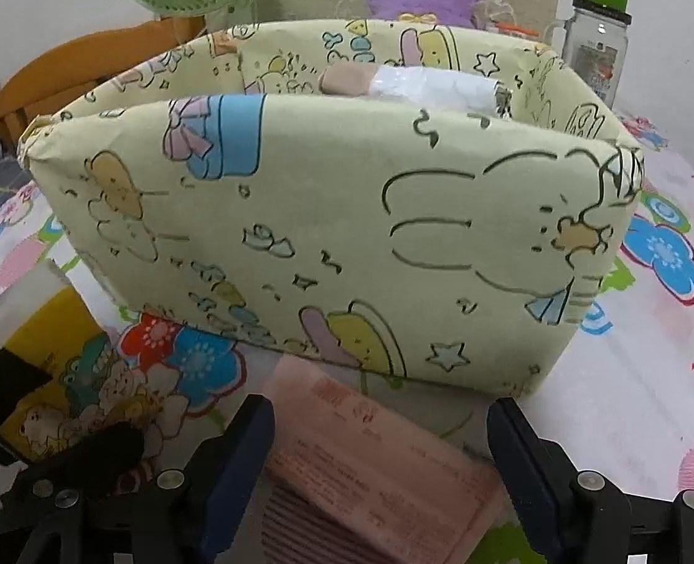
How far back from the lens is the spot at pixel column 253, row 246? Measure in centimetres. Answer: 10.0 centimetres or so.
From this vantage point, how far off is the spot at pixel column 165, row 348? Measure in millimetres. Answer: 150 millimetres, roughly.
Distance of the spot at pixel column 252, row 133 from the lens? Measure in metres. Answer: Looks like 0.075 metres.
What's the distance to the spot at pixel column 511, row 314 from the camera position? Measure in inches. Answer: Approximately 3.6 inches.
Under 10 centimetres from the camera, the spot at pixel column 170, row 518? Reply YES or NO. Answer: YES
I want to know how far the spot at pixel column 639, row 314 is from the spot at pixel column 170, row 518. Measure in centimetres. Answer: Straight line: 20.1 centimetres.
